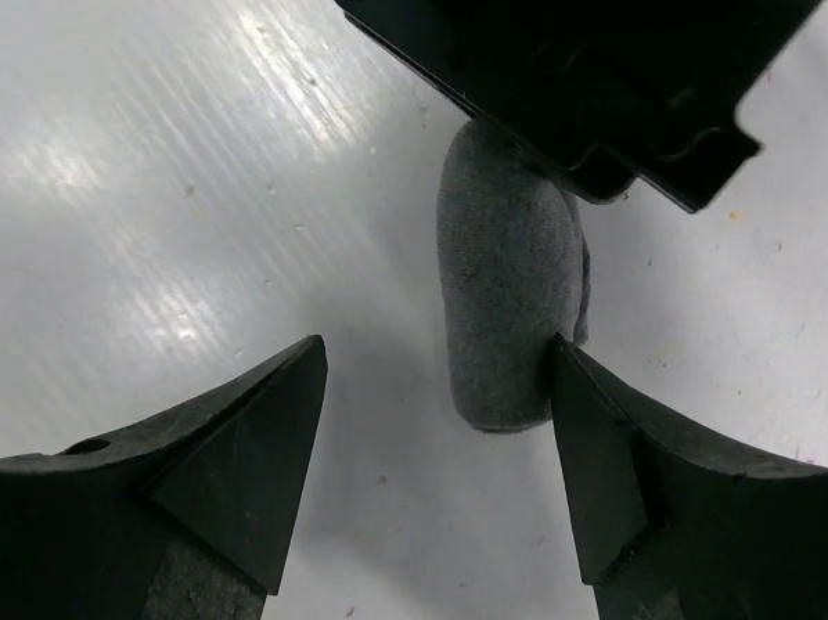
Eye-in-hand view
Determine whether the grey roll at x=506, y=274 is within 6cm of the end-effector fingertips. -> Yep
